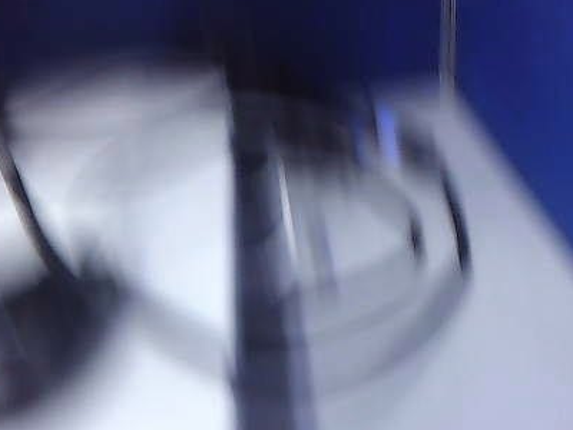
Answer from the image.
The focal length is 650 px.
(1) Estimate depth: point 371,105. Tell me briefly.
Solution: Approximately 0.629 metres.
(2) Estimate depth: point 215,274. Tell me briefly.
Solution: Approximately 0.319 metres.
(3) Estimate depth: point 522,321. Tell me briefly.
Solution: Approximately 0.357 metres.
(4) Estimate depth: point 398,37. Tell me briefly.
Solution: Approximately 0.622 metres.
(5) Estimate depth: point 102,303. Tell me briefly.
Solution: Approximately 0.311 metres.
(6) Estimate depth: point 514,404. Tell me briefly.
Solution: Approximately 0.305 metres.
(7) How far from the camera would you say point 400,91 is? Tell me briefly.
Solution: Looks like 0.648 metres.
